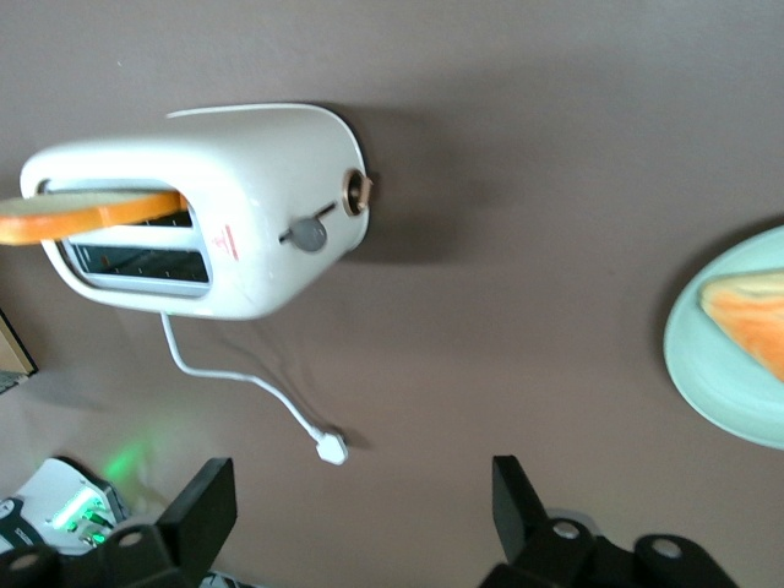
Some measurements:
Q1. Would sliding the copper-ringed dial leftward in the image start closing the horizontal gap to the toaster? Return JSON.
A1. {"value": "yes"}

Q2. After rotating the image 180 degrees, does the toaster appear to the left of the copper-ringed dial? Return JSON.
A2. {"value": "no"}

